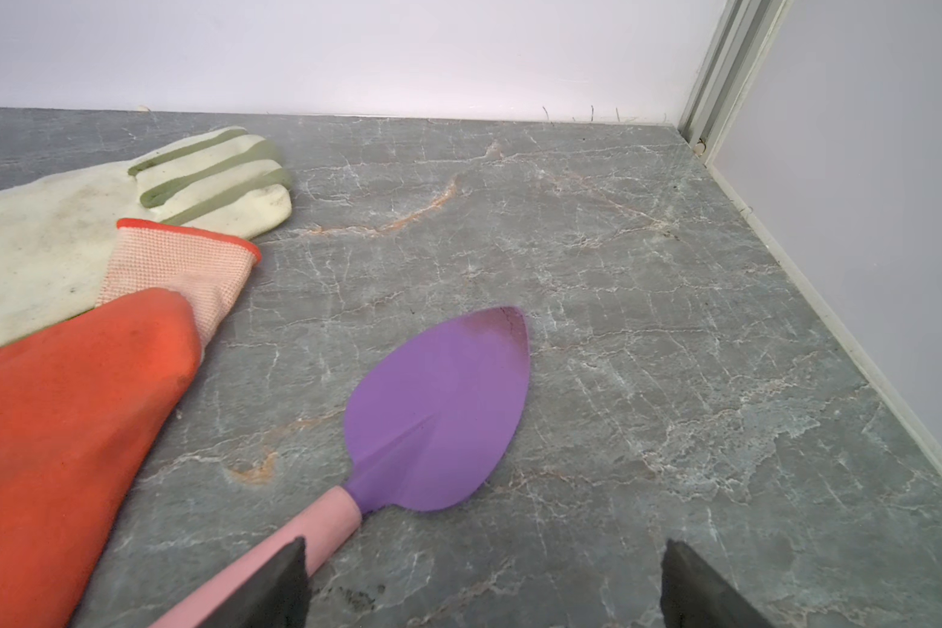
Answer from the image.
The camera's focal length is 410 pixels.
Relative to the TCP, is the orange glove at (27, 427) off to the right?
no
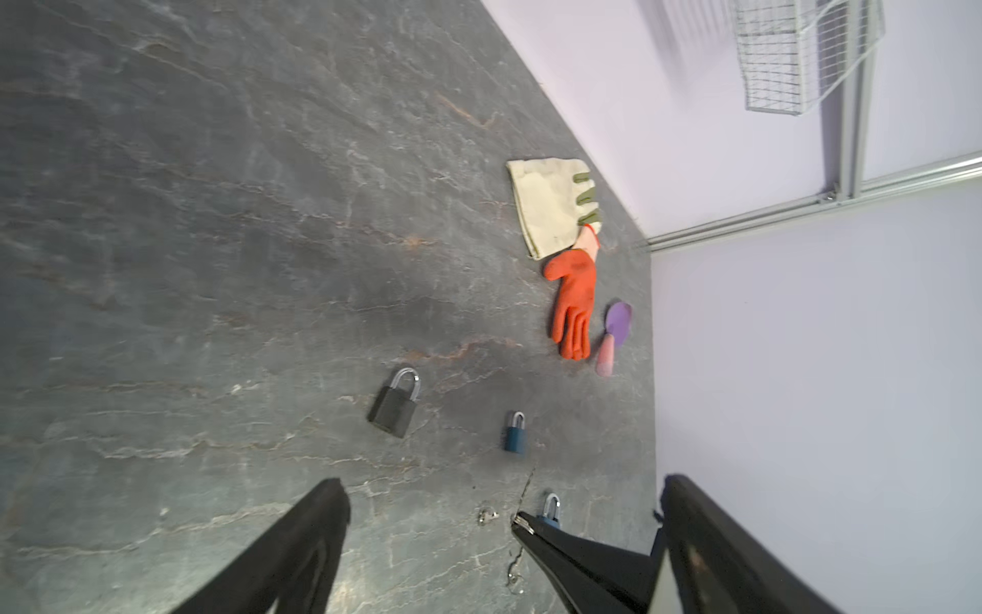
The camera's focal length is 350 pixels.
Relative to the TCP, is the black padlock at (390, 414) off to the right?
no
